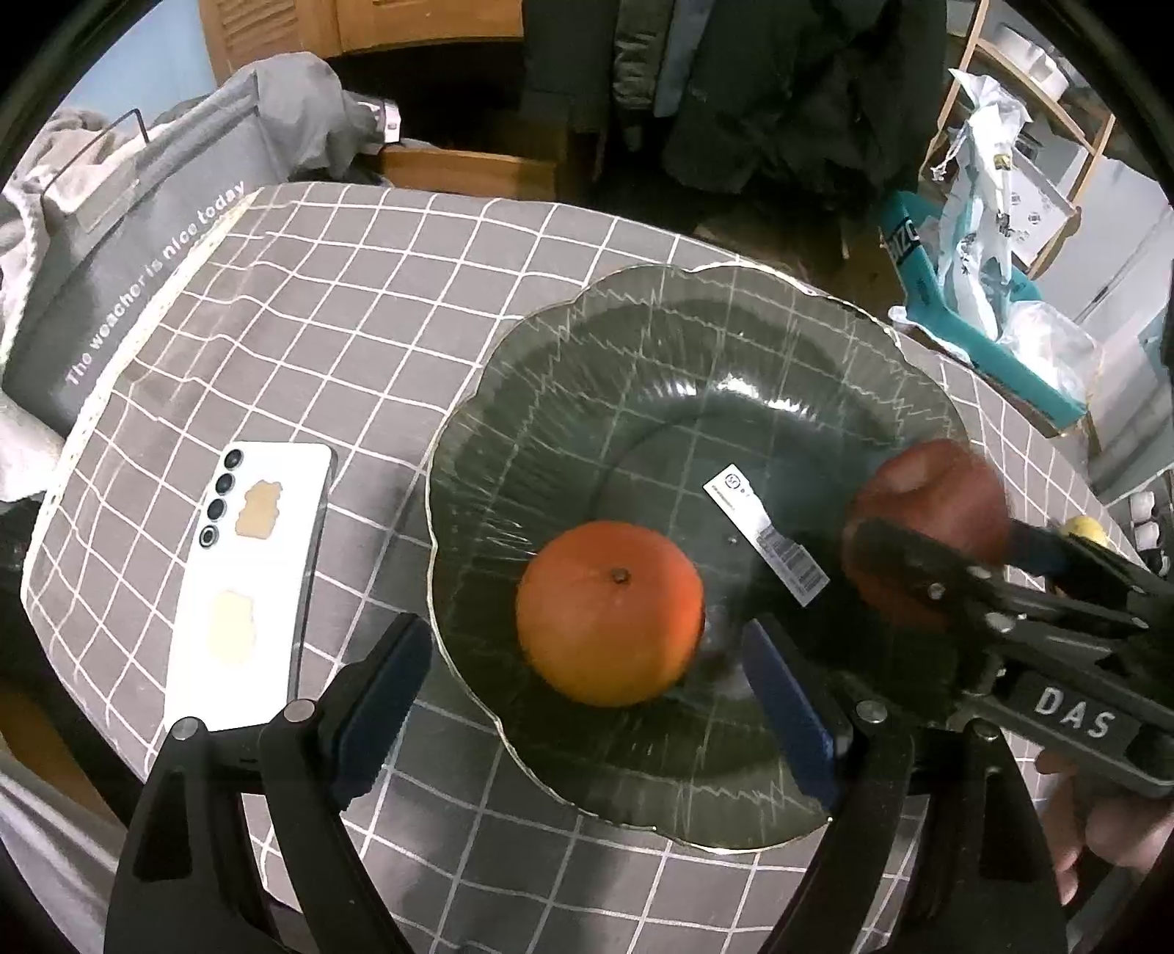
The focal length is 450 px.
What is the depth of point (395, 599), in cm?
18.1
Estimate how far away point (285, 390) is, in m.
0.21
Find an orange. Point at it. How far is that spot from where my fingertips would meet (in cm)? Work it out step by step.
Where the fingertips would meet: pixel (583, 612), depth: about 13.1 cm
Orange: pixel (610, 613), depth: about 12.8 cm
Ahead = object depth - fingertip depth = 12.8 - 13.1 = -0.3 cm
Right of the fingertips: about 0.8 cm
Down from the fingertips: about 0.0 cm
Total distance = sqrt(ahead^2 + right^2 + down^2) = sqrt((-0.3)^2 + 0.8^2 + 0.0^2) = 0.9 cm
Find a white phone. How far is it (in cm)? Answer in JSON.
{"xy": [250, 580], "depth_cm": 16.1}
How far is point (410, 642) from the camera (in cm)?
9.2
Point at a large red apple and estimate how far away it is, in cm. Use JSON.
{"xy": [932, 492], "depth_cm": 11.0}
